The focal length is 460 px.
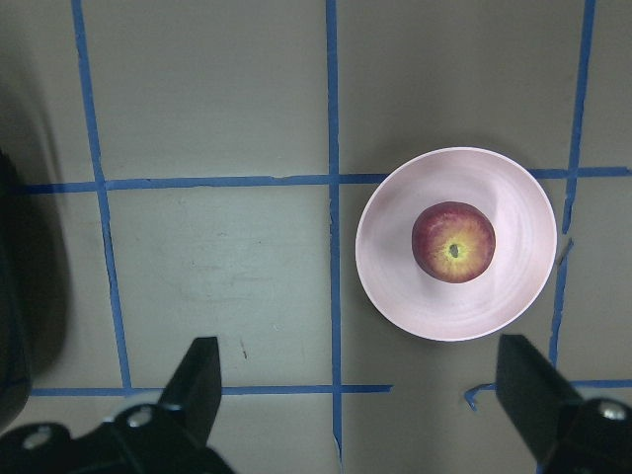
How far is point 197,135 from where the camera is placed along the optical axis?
461 millimetres

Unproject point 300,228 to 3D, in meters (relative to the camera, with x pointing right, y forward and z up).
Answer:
(-0.025, 0.482, 0.007)

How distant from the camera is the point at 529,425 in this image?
0.398ft

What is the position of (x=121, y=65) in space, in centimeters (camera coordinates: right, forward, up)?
(-19.6, 44.6, 16.4)

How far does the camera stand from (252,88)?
450mm

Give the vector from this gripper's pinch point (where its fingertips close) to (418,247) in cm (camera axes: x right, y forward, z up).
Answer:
(7.5, 26.8, 2.7)

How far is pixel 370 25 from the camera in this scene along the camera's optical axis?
1.427ft

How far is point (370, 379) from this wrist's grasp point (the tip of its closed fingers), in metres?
0.384

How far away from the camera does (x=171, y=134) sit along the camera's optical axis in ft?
1.513

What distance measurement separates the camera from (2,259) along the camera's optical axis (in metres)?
0.447

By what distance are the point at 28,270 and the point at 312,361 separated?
323 millimetres

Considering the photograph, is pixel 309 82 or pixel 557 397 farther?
pixel 309 82

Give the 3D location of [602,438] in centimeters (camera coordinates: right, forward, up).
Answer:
(5.5, 9.0, -4.0)

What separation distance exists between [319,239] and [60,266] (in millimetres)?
279

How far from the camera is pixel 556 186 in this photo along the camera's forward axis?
18.41 inches

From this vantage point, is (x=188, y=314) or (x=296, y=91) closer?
(x=296, y=91)

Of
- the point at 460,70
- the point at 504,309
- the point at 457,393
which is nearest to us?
the point at 460,70

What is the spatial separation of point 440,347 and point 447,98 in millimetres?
264

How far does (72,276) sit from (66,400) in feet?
0.502

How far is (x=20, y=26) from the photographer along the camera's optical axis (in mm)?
438

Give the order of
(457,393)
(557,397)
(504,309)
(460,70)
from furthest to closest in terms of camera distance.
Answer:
(457,393) > (504,309) > (460,70) > (557,397)

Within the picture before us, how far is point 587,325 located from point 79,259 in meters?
0.552

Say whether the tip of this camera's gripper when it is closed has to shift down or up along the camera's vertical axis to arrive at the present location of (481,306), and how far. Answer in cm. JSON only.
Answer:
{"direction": "down", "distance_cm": 3.8}

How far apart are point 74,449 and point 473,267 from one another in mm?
365

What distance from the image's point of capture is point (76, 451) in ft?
0.315

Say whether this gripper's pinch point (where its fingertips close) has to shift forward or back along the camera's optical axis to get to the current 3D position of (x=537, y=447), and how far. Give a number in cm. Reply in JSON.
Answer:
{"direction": "back", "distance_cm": 4.3}

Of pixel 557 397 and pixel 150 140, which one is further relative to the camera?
pixel 150 140
